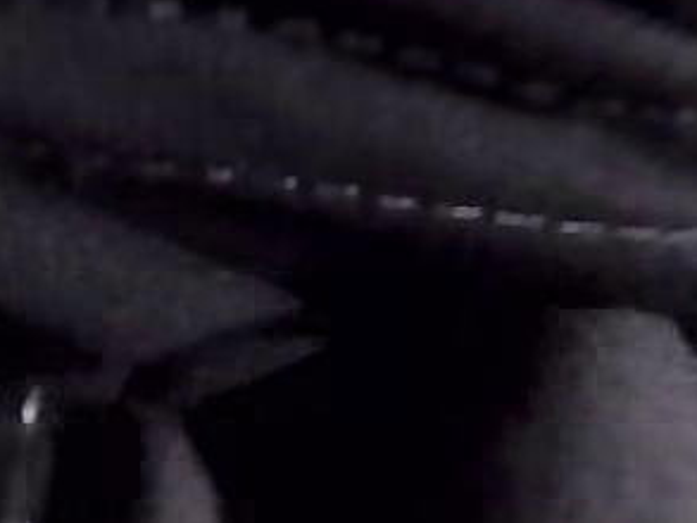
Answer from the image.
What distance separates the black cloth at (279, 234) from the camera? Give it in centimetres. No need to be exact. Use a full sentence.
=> The distance between the lens and the black cloth at (279, 234) is 6 centimeters.
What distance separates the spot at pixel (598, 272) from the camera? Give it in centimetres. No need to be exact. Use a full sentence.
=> Looking through the camera, the spot at pixel (598, 272) is about 6 centimeters away.
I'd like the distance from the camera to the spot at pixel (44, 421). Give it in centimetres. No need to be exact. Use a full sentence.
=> The depth of the spot at pixel (44, 421) is 5 centimeters.
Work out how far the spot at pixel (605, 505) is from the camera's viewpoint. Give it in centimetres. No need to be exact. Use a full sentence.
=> The camera is separated from the spot at pixel (605, 505) by 6 centimeters.
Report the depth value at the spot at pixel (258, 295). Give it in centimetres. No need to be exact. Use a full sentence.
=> The estimated depth of the spot at pixel (258, 295) from the camera is 6 centimeters.
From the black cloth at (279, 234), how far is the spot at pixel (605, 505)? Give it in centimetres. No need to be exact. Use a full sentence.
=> A straight line from the black cloth at (279, 234) to the spot at pixel (605, 505) would be 3 centimeters long.
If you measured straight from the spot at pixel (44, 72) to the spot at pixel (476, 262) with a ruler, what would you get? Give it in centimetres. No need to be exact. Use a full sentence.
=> Measured point to point, the spot at pixel (44, 72) and the spot at pixel (476, 262) are 4 centimeters apart.
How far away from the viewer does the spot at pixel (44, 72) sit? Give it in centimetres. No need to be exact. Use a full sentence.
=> The camera is separated from the spot at pixel (44, 72) by 5 centimeters.
